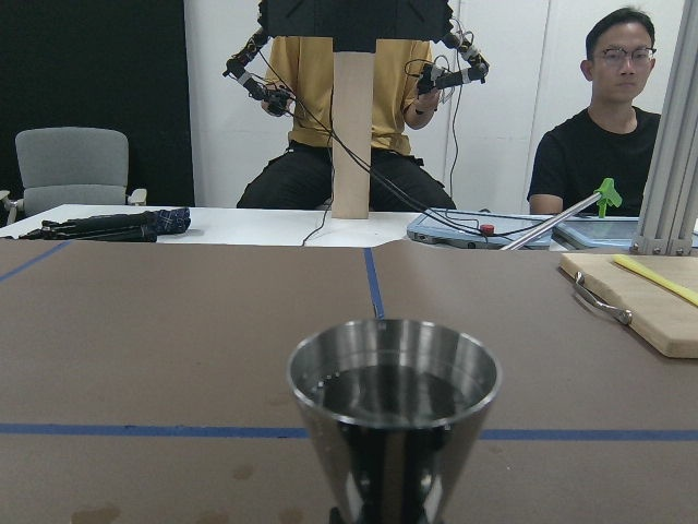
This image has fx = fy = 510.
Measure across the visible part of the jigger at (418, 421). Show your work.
True span ≈ 5.5 cm
Edges: (303, 421), (482, 421)
Span in the image = 482 - 303 = 179 px
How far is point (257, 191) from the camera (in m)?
1.463
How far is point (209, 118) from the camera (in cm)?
242.3
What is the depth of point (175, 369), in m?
0.381
